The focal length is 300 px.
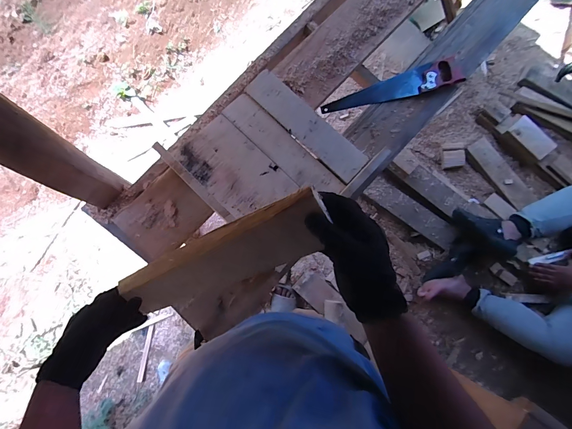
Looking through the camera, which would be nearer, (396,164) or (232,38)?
(396,164)

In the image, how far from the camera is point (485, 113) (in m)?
1.573

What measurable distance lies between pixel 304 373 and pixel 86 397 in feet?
5.023

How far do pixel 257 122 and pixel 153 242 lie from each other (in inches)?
16.47

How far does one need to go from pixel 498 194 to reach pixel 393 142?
1008 millimetres

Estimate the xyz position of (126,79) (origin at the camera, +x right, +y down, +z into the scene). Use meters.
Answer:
(-1.125, -0.951, 2.115)

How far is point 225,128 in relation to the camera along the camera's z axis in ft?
2.668

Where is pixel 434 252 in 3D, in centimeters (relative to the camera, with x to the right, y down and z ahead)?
(70.1, 17.9, 141.8)

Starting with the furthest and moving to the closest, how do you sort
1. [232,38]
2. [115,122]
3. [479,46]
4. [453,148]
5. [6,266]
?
1. [232,38]
2. [115,122]
3. [6,266]
4. [453,148]
5. [479,46]

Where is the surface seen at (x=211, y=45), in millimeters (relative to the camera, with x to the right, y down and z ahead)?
(-582, -1326, 2346)

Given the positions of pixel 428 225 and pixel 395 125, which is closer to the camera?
pixel 395 125

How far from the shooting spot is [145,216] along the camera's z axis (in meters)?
0.775

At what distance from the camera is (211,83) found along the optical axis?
90.42 inches

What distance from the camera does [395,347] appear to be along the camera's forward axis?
1.152 feet

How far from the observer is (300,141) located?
2.678ft

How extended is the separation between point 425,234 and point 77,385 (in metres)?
1.374

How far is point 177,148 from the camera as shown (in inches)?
31.22

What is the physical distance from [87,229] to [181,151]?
1405mm

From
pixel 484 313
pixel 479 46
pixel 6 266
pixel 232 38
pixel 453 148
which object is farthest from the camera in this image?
pixel 232 38

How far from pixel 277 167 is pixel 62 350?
575 mm

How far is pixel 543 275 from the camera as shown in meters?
1.269

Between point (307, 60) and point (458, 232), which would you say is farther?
point (458, 232)

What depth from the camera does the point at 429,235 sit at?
1413mm
